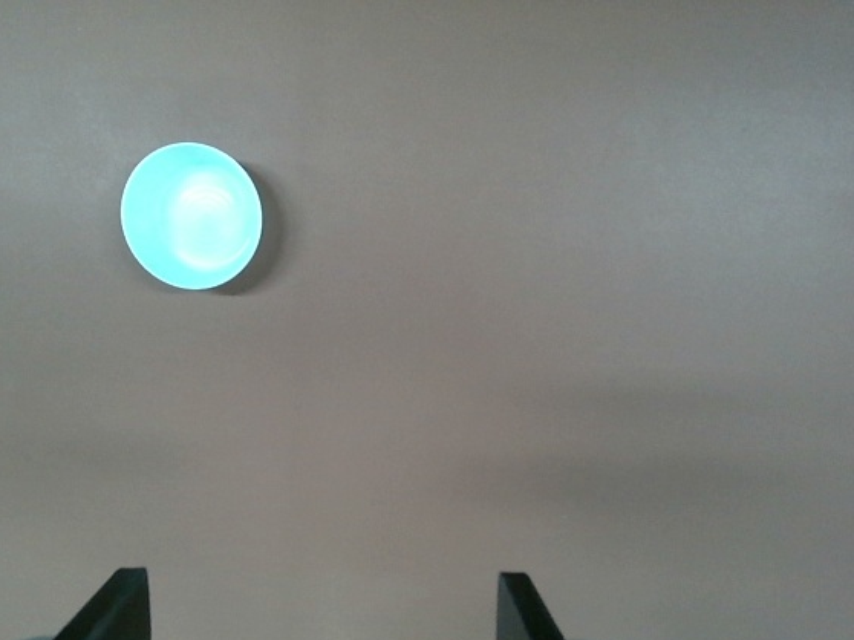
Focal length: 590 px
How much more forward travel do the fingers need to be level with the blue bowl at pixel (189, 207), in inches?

15.1 inches

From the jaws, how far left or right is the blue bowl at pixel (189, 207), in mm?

145 millimeters left

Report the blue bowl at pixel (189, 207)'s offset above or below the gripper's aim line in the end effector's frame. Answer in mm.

161 millimeters up

